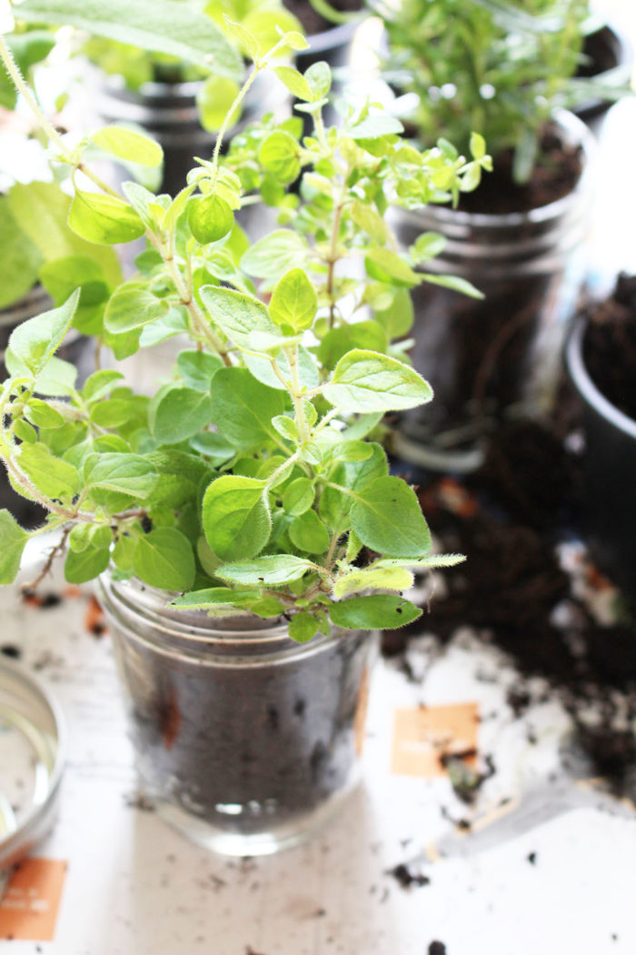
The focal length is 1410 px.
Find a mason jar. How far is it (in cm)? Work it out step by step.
Pixel: (498, 325)
Opposite edges: (432, 468), (572, 115)
Size in the image = sqrt((572 - 432)^2 + (468 - 115)^2) = 380 px
Actual size ≈ 14.5 cm
Distance from the camera = focal length * actual size / size in the image = 1410 * 14.5 / 380 = 53.8 cm
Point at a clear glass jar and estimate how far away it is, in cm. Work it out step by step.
Pixel: (238, 718)
Opposite edges: (97, 594), (338, 806)
Size in the image = sqrt((338 - 97)^2 + (806 - 594)^2) = 321 px
Actual size ≈ 9.0 cm
Distance from the camera = focal length * actual size / size in the image = 1410 * 9.0 / 321 = 39.5 cm
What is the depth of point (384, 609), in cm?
33.4
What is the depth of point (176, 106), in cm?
57.3
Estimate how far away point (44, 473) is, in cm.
32.9
